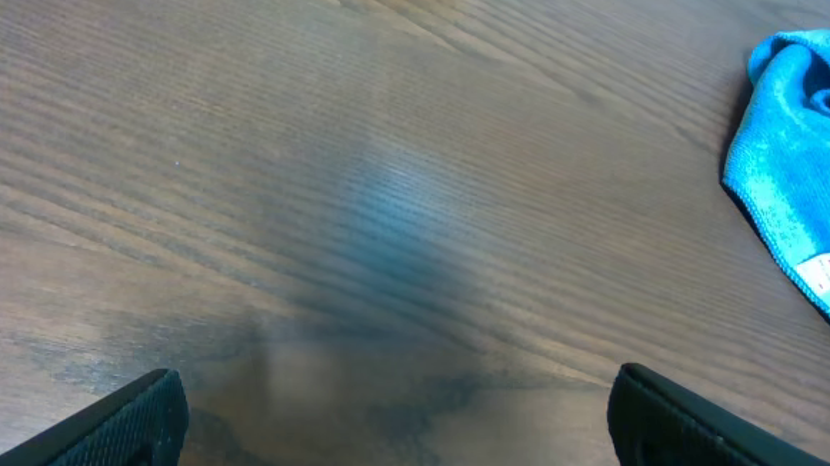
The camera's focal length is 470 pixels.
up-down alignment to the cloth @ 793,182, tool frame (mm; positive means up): -31
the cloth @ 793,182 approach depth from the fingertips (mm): 203
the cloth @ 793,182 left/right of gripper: right
